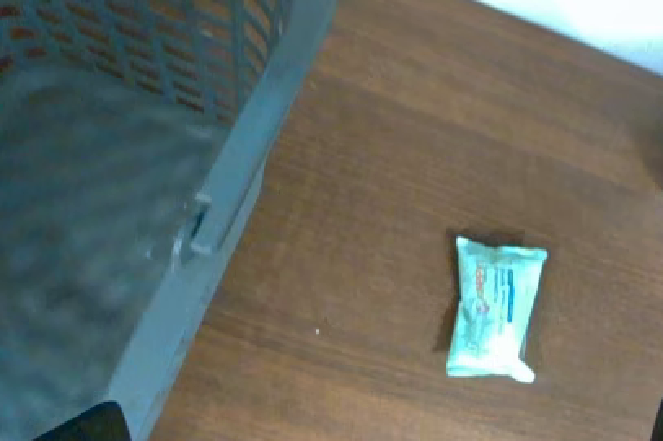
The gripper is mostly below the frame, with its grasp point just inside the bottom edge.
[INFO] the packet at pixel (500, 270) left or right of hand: Right
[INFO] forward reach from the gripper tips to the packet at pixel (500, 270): 14.1 in
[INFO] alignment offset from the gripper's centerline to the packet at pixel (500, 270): 3.8 in right and 6.6 in down
